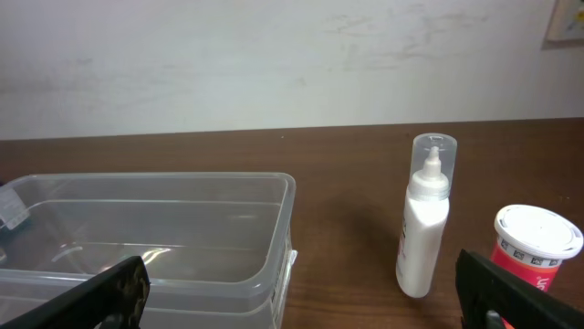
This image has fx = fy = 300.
The bottle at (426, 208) vs. the container at (202, 222): which is farther from the gripper fingertips?
container
Suppose the white cap at (532, 228) doesn't move. Would the container at (202, 222) have to travel farther from the camera or closer to the camera to reach it?
closer
right or left: where does the white cap at (532, 228) have to go to get to the bottle?
left
